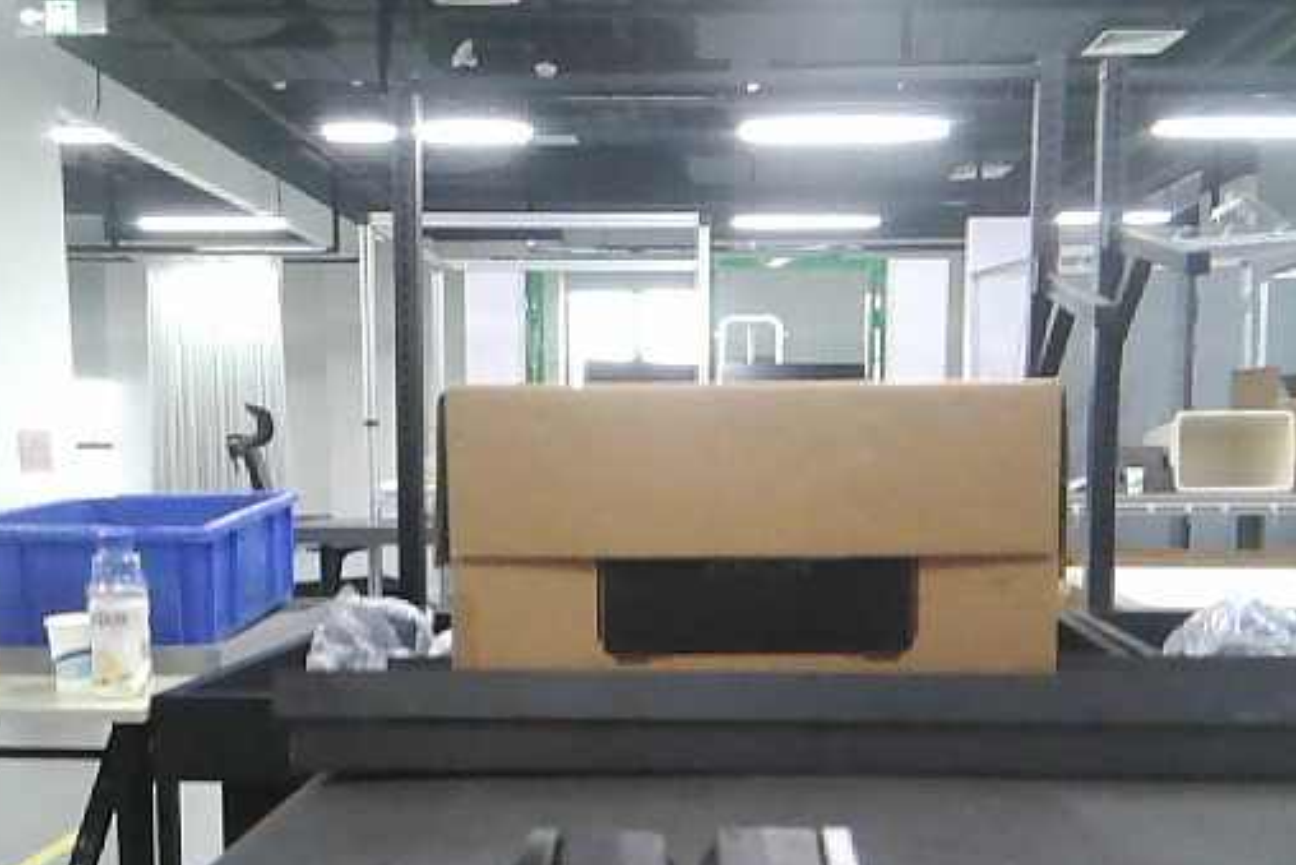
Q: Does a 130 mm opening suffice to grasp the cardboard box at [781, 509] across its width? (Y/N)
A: N
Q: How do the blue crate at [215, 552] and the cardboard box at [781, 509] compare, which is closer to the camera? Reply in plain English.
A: Of the two, the blue crate at [215, 552] and the cardboard box at [781, 509], the one nearest the camera is the cardboard box.
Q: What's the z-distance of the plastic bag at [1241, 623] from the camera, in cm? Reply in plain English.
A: The camera sees the plastic bag at [1241, 623] at a depth of 168.0 cm.
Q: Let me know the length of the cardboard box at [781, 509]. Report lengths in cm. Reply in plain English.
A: Measured along its longest side, the cardboard box at [781, 509] is about 45.6 cm.
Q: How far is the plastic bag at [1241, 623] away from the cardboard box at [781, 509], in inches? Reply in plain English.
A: The real-world distance between the plastic bag at [1241, 623] and the cardboard box at [781, 509] is approximately 39.6 in.
